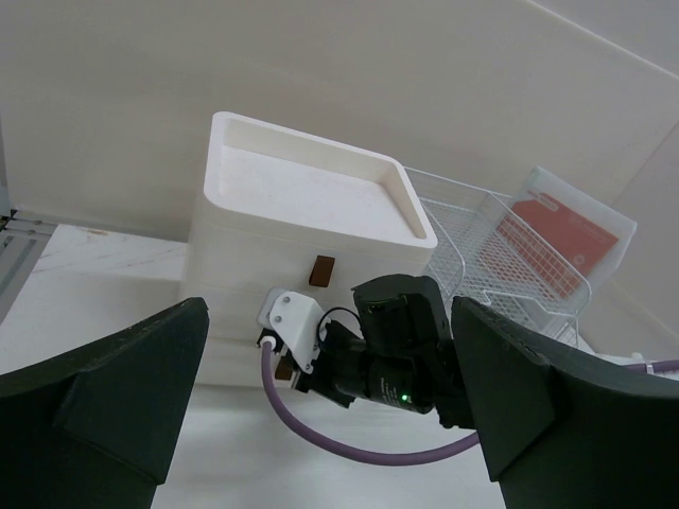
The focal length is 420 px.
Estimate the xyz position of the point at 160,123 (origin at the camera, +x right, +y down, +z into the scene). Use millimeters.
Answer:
(-282, -213, 639)

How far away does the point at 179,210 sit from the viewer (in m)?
0.732

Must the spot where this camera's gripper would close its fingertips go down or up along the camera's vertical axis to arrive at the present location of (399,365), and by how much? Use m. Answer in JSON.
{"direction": "down", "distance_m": 0.074}

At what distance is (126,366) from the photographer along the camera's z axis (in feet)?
0.315

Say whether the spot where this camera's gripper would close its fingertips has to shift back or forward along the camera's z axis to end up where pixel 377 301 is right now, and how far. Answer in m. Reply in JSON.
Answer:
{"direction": "forward", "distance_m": 0.200}

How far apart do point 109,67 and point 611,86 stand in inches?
33.44

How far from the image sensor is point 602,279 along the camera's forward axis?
0.646 metres

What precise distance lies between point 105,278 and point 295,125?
377 millimetres

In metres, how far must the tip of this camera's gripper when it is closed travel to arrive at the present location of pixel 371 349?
0.236

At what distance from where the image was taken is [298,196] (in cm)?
48.3

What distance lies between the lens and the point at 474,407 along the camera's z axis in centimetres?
12.5

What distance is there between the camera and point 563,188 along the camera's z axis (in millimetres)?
719

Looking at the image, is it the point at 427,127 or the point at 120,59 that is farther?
the point at 427,127

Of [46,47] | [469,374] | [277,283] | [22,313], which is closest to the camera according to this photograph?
[469,374]

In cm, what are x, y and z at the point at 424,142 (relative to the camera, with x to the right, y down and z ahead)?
(14.9, -21.4, 75.2)

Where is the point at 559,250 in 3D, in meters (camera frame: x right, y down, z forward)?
(0.371, -0.017, 0.706)

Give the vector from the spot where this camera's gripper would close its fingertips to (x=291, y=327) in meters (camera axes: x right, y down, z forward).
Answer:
(-0.041, 0.045, 0.232)

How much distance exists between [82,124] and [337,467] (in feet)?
1.991

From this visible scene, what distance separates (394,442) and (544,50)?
26.51 inches

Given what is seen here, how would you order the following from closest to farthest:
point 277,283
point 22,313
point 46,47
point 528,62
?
1. point 277,283
2. point 22,313
3. point 46,47
4. point 528,62

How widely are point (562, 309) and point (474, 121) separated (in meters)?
0.360

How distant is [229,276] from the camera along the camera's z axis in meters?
0.431

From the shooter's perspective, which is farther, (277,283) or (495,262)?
(495,262)

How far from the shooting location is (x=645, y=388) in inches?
2.55

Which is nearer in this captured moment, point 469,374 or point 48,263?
point 469,374

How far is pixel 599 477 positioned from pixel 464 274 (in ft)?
2.658

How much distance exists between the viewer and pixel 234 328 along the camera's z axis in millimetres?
476
